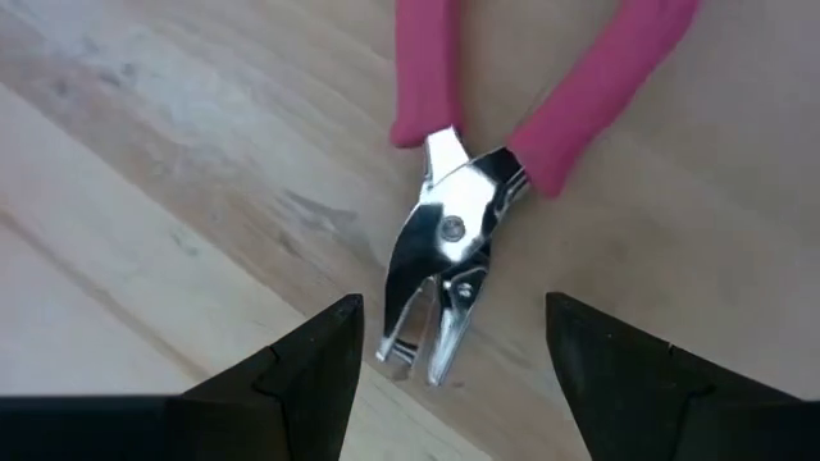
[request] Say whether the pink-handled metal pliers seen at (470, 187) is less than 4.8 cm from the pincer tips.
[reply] Yes.
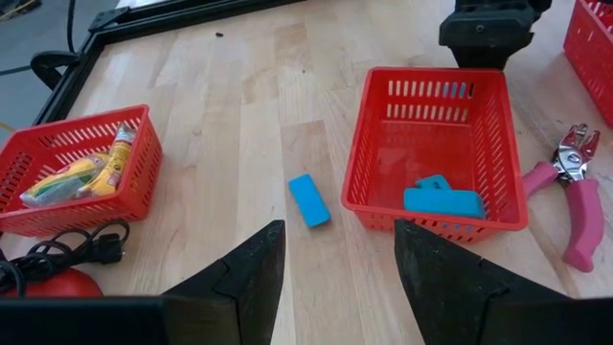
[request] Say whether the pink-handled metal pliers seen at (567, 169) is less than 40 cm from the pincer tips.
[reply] Yes.
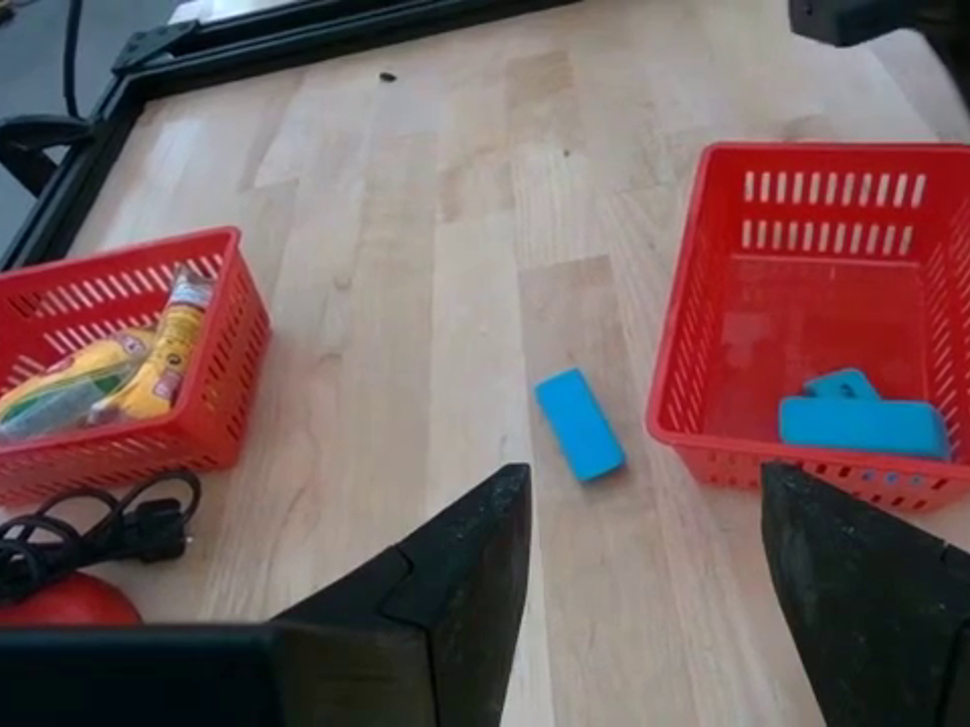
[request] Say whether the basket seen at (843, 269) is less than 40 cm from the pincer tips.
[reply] Yes.
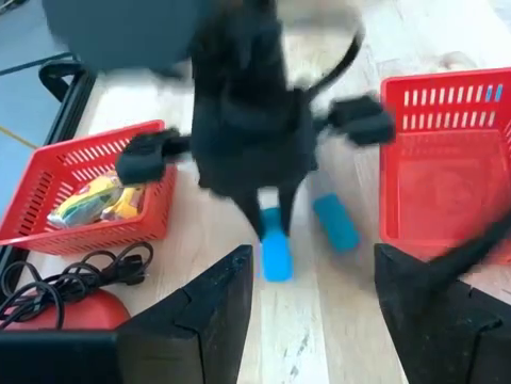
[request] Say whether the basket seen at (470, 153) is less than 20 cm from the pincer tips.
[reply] No.
